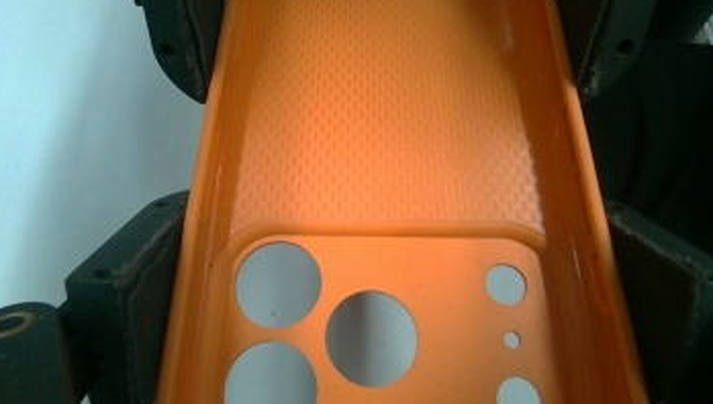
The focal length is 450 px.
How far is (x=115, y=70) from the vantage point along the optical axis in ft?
0.638

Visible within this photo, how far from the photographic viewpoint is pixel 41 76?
0.623ft

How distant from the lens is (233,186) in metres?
0.084

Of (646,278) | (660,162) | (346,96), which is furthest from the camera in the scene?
(660,162)

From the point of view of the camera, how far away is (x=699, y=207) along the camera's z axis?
0.261 metres

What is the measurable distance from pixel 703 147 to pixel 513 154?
0.826ft

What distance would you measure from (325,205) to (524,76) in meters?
0.051

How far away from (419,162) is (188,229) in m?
0.045

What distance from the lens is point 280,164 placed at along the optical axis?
86 mm

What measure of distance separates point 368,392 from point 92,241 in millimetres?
139

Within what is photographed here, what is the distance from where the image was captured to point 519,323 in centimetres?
8.0

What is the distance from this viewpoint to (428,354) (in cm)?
7.7

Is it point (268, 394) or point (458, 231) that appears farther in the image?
point (268, 394)

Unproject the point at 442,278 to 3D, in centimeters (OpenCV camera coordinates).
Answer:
(1.5, 1.4, 8.0)

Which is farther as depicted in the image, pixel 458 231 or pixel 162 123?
pixel 162 123

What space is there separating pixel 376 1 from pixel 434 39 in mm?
17

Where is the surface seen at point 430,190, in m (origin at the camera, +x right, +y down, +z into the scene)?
(0.014, -0.002, 0.086)

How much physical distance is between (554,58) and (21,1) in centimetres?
24.1

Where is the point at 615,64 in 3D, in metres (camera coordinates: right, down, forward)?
(0.052, -0.028, 0.089)

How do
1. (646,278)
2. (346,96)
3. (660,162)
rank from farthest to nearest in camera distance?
(660,162) → (346,96) → (646,278)

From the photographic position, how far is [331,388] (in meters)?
0.075

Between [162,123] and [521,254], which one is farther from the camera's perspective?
[162,123]

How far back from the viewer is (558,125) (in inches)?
3.45
